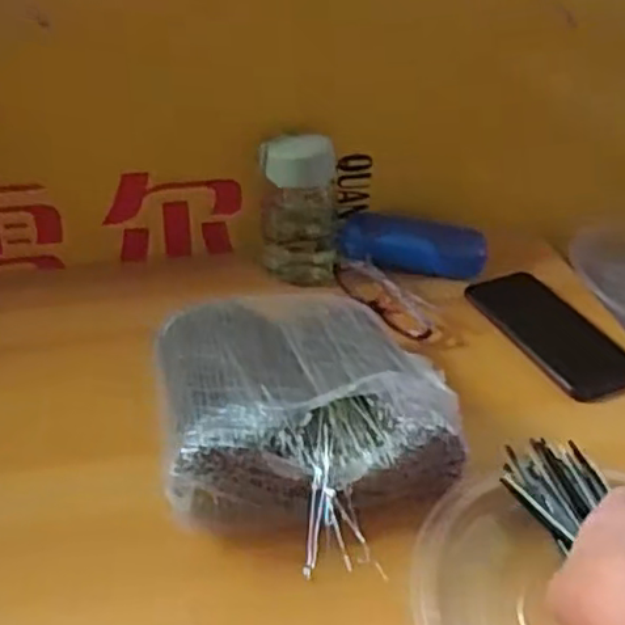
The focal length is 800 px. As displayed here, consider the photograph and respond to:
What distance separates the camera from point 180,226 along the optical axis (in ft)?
2.612

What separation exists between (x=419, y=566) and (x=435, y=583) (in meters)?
0.013

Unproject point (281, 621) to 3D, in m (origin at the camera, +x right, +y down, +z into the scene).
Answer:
(-0.019, 0.185, 0.488)

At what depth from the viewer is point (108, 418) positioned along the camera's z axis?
2.022ft

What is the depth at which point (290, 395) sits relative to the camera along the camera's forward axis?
1.839ft

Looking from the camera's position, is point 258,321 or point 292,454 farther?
point 258,321

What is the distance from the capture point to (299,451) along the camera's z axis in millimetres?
517

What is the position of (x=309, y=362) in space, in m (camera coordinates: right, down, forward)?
(-0.002, 0.037, 0.594)

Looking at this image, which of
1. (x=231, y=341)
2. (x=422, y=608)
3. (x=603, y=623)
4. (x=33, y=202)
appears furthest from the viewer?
(x=33, y=202)

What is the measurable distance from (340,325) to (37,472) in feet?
0.818

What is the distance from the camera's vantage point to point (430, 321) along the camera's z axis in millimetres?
711

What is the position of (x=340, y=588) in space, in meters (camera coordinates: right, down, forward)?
(0.017, 0.168, 0.496)

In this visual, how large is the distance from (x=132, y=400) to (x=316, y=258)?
0.249 m

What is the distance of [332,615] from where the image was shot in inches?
19.20

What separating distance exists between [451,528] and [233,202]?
397 mm

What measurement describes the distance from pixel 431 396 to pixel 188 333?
186mm

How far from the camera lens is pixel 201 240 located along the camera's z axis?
809 millimetres

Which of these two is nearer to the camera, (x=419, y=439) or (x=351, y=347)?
(x=419, y=439)

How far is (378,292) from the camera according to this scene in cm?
76.9

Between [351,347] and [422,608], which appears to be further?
[351,347]

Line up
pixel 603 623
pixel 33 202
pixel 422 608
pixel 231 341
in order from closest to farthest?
pixel 603 623 → pixel 422 608 → pixel 231 341 → pixel 33 202

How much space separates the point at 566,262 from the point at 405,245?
17.0cm

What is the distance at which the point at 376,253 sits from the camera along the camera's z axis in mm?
772
